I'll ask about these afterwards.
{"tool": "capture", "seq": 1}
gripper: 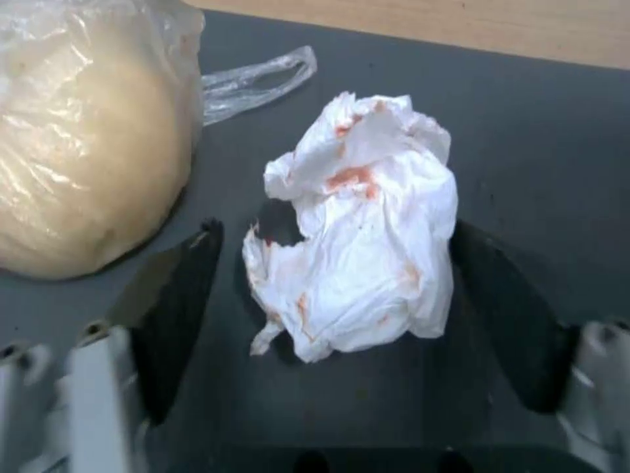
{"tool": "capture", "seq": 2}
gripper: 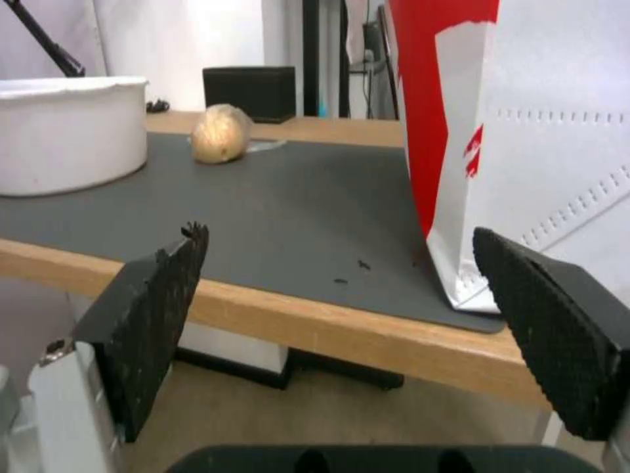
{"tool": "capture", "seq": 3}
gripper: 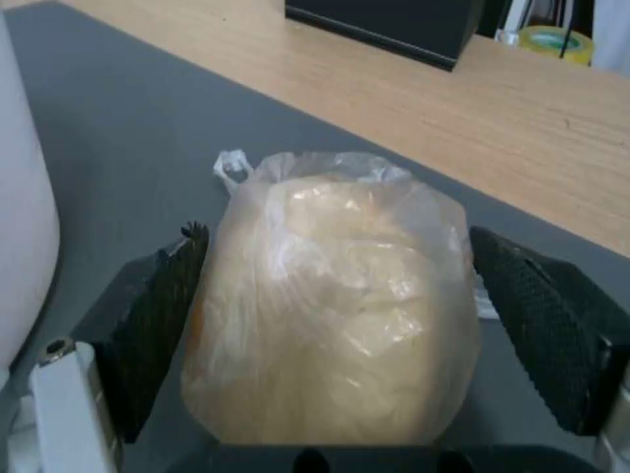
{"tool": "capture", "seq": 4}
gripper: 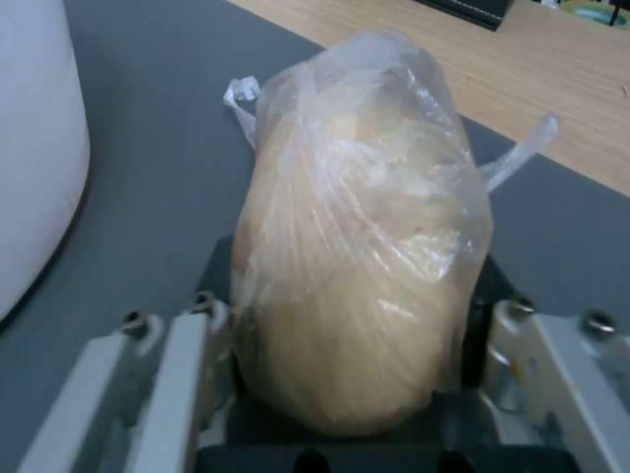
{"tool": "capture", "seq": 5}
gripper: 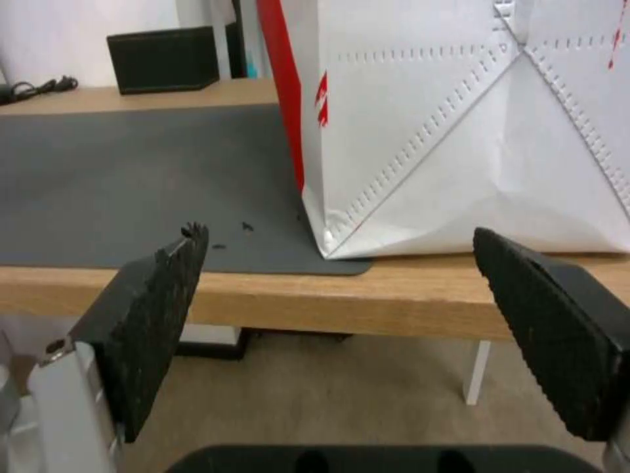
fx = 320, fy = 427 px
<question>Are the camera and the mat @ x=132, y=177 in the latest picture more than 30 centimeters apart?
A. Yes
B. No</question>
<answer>A</answer>
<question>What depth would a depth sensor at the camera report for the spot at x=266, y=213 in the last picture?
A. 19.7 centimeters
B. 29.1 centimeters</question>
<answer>B</answer>
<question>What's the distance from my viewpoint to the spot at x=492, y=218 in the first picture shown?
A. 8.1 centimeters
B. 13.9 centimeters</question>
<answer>B</answer>
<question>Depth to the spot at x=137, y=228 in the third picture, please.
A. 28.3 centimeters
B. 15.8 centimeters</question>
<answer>B</answer>
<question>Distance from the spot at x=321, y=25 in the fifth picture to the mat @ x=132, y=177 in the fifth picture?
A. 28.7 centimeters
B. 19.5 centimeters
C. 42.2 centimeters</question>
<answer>A</answer>
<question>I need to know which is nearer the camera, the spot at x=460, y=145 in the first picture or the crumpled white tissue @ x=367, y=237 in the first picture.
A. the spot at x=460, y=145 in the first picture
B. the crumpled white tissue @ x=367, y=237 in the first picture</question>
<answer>B</answer>
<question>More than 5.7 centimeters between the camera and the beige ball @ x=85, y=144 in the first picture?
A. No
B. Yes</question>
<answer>B</answer>
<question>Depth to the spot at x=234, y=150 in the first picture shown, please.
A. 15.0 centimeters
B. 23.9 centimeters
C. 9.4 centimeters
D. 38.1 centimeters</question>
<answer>A</answer>
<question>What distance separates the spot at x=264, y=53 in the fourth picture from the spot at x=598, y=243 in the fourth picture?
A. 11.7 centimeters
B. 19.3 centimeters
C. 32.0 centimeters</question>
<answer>B</answer>
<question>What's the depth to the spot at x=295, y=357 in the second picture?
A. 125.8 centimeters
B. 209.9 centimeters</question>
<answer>A</answer>
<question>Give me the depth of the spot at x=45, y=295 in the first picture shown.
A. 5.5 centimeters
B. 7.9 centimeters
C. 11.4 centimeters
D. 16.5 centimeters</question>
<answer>C</answer>
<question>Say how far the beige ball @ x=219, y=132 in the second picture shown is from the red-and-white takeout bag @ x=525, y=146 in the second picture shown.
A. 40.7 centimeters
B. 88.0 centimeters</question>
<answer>A</answer>
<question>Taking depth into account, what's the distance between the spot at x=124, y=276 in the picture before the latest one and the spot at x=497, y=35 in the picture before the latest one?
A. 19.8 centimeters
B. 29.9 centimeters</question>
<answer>B</answer>
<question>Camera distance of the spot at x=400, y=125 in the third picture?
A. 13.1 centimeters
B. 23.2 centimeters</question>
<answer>B</answer>
